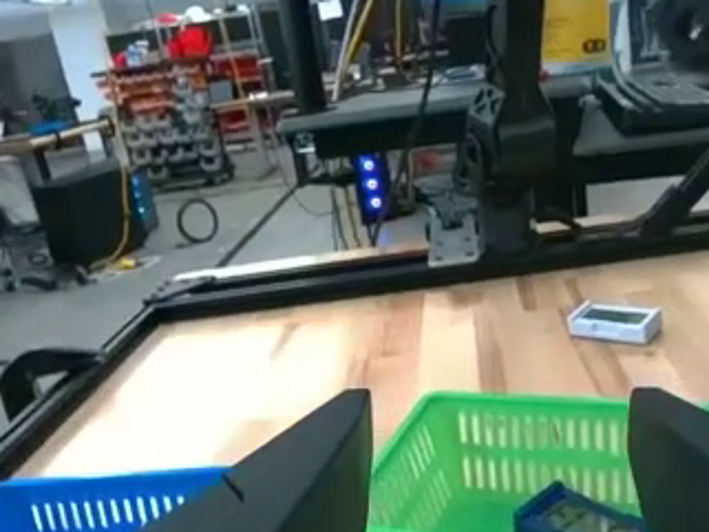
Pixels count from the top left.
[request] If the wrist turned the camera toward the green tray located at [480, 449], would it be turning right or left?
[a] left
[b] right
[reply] b
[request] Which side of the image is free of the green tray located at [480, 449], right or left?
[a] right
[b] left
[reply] b
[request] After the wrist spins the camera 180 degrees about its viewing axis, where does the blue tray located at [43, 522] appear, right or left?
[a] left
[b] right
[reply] b
